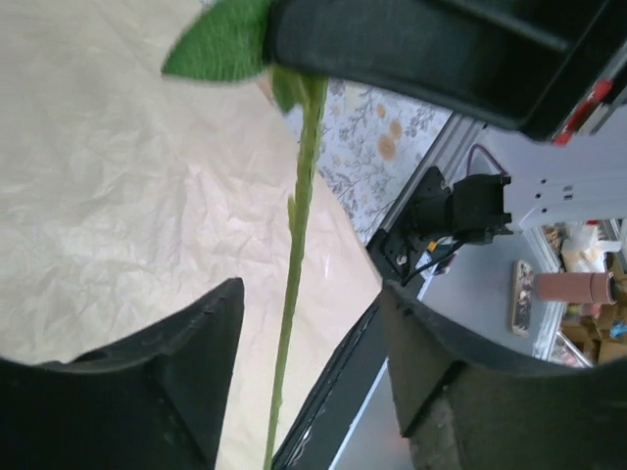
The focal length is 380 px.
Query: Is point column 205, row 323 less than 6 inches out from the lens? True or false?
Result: true
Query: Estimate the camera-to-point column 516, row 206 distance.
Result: 17.8 inches
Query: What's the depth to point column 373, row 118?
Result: 21.9 inches
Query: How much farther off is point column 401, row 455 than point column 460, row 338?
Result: 17.5 inches
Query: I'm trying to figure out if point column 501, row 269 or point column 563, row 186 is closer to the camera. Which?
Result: point column 563, row 186
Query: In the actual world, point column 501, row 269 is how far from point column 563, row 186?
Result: 14.3 inches
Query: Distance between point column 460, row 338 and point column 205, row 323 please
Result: 2.5 inches
